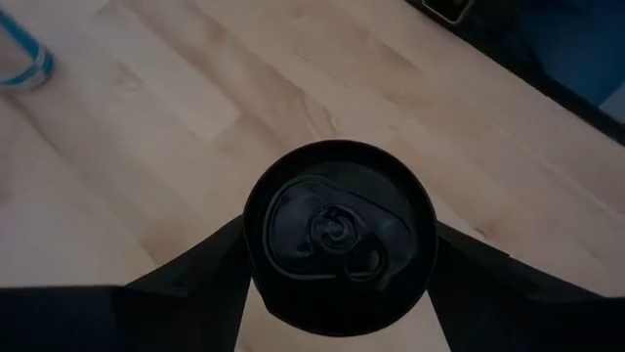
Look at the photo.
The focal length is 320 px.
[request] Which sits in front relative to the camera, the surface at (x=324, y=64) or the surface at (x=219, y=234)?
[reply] The surface at (x=219, y=234) is the nearer one.
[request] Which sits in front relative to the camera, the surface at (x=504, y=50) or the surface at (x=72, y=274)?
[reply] The surface at (x=72, y=274) is the nearer one.
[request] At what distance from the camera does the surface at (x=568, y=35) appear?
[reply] Estimated at 0.316 meters.
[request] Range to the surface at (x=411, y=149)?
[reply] I'd estimate 0.276 meters.
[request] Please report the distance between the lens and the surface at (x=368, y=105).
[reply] Depth: 0.289 meters.
